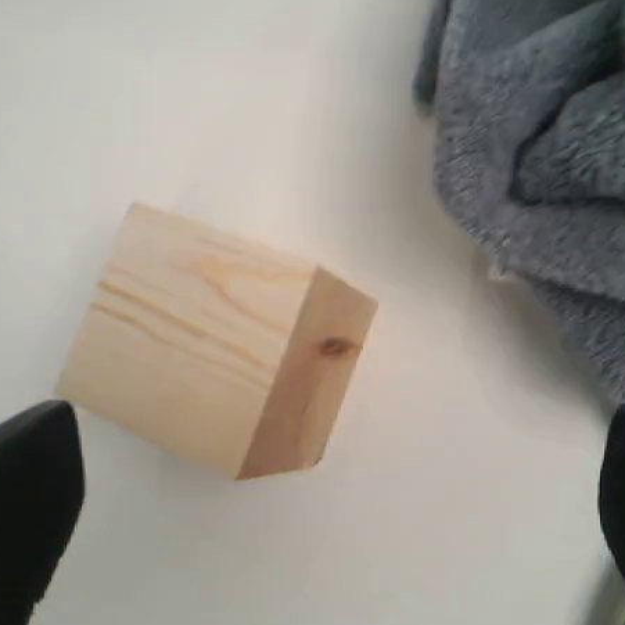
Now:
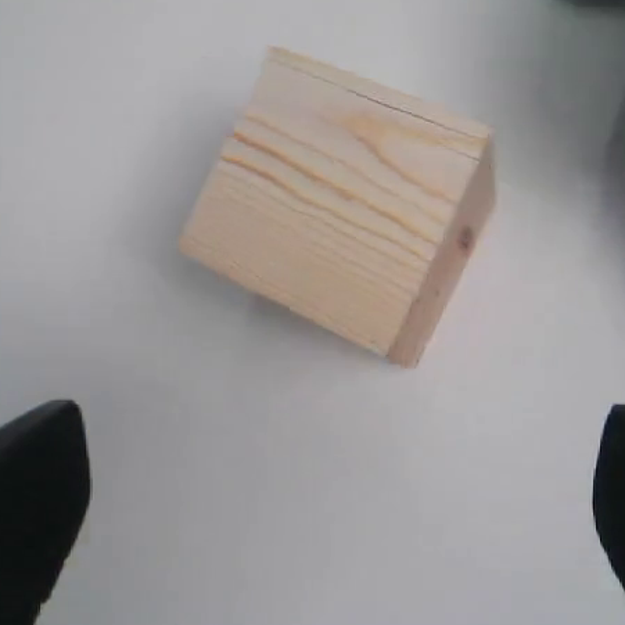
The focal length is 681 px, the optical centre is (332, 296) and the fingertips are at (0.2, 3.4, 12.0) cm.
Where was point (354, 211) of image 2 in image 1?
[204, 346]
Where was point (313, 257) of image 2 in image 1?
[171, 391]
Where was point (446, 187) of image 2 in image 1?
[282, 319]
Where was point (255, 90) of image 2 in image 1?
[117, 244]
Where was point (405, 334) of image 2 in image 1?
[261, 453]
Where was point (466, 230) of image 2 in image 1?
[329, 342]
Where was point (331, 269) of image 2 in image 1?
[187, 401]
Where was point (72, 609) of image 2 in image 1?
out of view
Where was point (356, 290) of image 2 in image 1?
[208, 419]
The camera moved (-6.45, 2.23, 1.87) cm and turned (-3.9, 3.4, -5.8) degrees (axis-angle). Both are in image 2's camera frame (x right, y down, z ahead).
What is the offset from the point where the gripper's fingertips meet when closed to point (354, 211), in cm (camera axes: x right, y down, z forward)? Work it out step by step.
In image 1: (204, 346)
Lens distortion: small
Without the rotation = (204, 346) rotated by (3.9, -3.4, 5.8) degrees = (160, 285)
Disparity in x = 160 - 354 = -194 px
Pixels from centre = 160 - 332 = -172 px
Depth = (focal length · move right - pixels from centre · move ahead) / disparity = (681 · (-6.45) - (-172) · 1.87) / (-194) = (-4392.45 - (-321.64)) / (-194) = -4070.81 / (-194) = 21.0 cm
Right of the camera = (x - centre x) · depth / focal length = (354 - 332) · 21.0 / 681 = 0.7 cm
Down from the camera = (y - centre y) · depth / focal length = (211 - 296) · 21.0 / 681 = -2.6 cm
From the fingertips = (right, down, depth) - fingertips = (0.7, -2.6, 21.0) - (0.2, 3.4, 12.0) = (0.5, -6.0, 9.0) cm
Between the fingers? no
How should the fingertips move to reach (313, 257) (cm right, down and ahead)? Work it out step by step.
In image 1: (171, 391)
Lens distortion: small
Without the rotation = (171, 391) rotated by (3.9, -3.4, 5.8) degrees = (122, 326)
Disparity in x = 122 - 313 = -191 px
Pixels from centre = 122 - 332 = -210 px
Depth = (focal length · move right - pixels from centre · move ahead) / disparity = (681 · (-6.45) - (-210) · 1.87) / (-191) = (-4392.45 - (-392.7)) / (-191) = -3999.75 / (-191) = 20.9 cm
Right of the camera = (x - centre x) · depth / focal length = (313 - 332) · 20.9 / 681 = -0.6 cm
Down from the camera = (y - centre y) · depth / focal length = (257 - 296) · 20.9 / 681 = -1.2 cm
From the fingertips = (right, down, depth) - fingertips = (-0.6, -1.2, 20.9) - (0.2, 3.4, 12.0) = (-0.8, -4.6, 8.9) cm
Between the fingers? no
